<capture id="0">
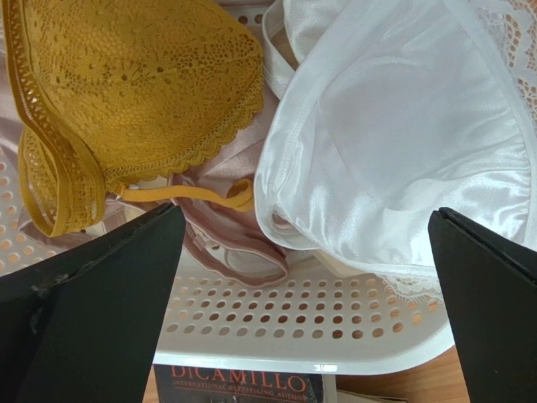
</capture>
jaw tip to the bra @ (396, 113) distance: 3.3 inches
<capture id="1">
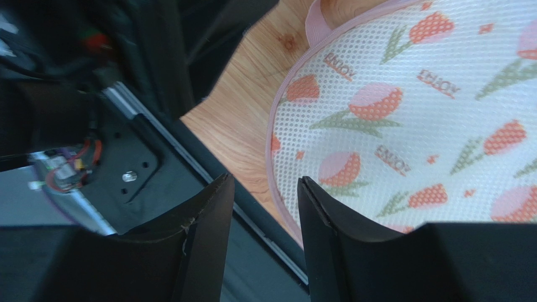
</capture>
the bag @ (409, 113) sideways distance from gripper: Right: 3.3 inches
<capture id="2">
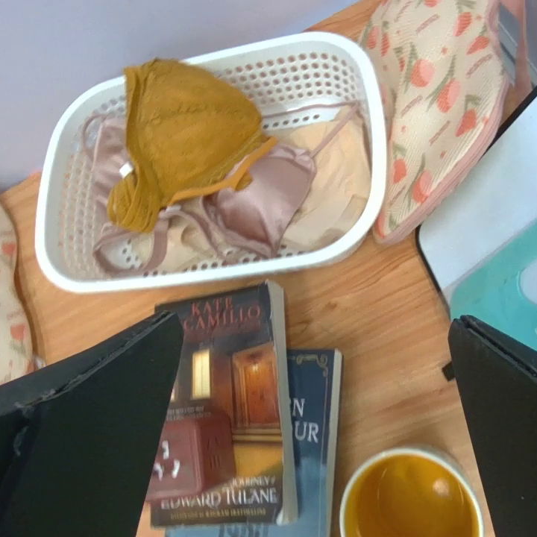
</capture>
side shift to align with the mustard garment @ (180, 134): Left: 5.2 inches
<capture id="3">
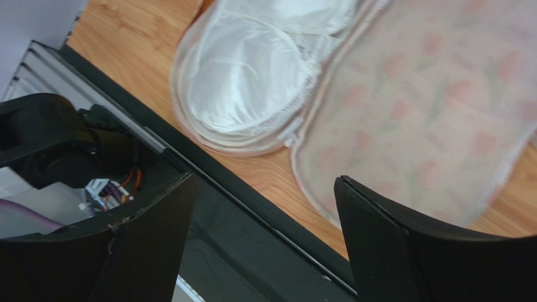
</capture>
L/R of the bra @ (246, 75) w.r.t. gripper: Left
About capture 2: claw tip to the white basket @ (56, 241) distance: 17.0 inches
